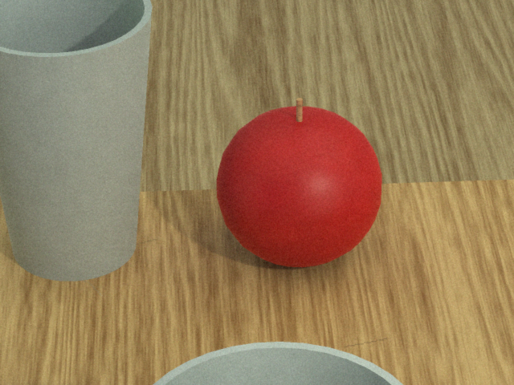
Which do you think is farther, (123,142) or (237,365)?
(123,142)

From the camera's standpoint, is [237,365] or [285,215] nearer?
[237,365]

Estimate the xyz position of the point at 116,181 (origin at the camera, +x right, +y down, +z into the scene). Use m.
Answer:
(-0.058, -0.004, 0.764)

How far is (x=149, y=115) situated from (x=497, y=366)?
1795mm

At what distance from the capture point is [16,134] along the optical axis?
74.3cm

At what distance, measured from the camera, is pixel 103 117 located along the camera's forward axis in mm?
740

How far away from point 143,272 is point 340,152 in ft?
0.332

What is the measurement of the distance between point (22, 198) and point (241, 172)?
91 mm

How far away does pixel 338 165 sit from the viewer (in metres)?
0.758

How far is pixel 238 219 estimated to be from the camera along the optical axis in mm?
768

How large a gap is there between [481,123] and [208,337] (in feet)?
5.784

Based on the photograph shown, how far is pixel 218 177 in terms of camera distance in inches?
30.77

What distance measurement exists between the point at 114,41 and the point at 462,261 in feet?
0.600

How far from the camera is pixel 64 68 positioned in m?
0.719

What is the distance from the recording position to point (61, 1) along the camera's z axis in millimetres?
782

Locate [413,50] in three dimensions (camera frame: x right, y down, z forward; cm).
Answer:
(22.3, -20.2, 265.3)

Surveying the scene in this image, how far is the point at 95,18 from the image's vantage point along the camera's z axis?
2.569 feet

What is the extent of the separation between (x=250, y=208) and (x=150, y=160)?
5.430 feet

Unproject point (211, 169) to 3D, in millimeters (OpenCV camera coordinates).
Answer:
(-58, -29, 2390)

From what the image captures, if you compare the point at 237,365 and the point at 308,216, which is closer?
the point at 237,365

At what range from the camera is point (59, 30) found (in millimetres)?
788
